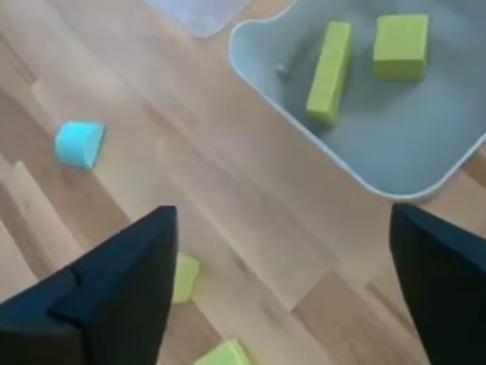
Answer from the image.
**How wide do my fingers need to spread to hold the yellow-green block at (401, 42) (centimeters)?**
about 2.9 cm

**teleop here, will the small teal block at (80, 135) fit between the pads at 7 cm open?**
yes

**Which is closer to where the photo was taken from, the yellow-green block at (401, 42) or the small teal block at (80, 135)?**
the yellow-green block

